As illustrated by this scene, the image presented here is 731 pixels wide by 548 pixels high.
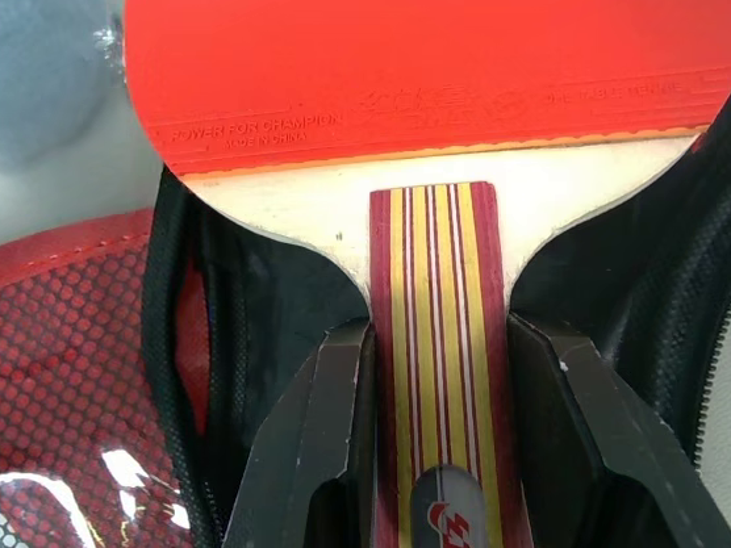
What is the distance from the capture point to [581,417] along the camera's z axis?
6.4cm

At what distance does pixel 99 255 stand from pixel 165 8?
0.064 meters

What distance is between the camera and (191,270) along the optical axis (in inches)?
5.42

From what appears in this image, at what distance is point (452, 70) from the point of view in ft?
0.344

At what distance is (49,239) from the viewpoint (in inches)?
5.37

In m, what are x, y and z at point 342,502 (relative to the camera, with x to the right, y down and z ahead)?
(-0.003, 0.027, 0.061)

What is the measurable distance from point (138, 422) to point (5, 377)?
0.037 m

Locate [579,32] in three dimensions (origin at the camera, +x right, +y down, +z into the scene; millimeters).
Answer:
(43, -49, 103)

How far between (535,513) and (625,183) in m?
0.062

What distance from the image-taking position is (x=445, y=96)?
104mm

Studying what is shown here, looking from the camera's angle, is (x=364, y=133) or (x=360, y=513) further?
(x=364, y=133)

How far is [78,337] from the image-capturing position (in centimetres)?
13.3

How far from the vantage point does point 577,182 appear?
9.8 centimetres

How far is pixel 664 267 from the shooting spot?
11.1 cm

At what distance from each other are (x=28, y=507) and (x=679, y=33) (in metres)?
0.182

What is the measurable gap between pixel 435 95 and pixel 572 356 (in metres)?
0.060

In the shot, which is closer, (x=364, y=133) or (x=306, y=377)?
(x=306, y=377)

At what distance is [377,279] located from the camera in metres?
0.095

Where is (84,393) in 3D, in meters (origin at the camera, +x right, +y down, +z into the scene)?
(-0.070, 0.030, 0.130)

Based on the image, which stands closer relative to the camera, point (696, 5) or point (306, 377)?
point (306, 377)

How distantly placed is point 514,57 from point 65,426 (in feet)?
0.445
